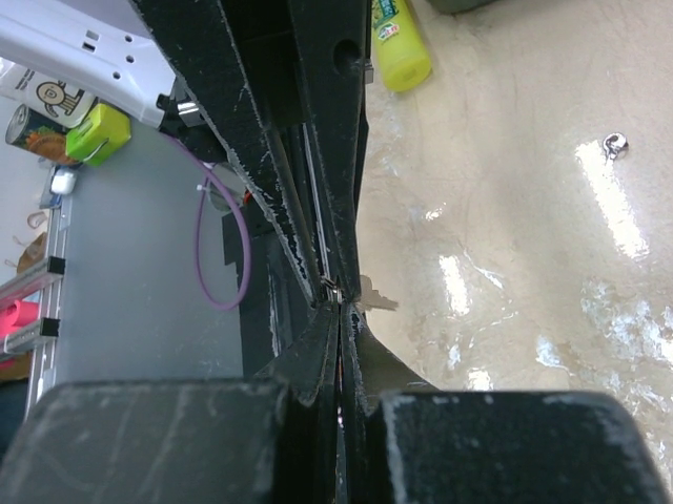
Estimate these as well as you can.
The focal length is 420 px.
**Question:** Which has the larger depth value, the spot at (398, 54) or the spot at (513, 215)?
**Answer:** The spot at (398, 54) is further away.

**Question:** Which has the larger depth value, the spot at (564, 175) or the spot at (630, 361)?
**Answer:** The spot at (564, 175) is further away.

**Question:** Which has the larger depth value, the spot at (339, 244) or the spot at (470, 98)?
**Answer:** The spot at (470, 98) is further away.

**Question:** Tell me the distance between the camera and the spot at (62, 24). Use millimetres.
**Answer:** I'd say 322mm.

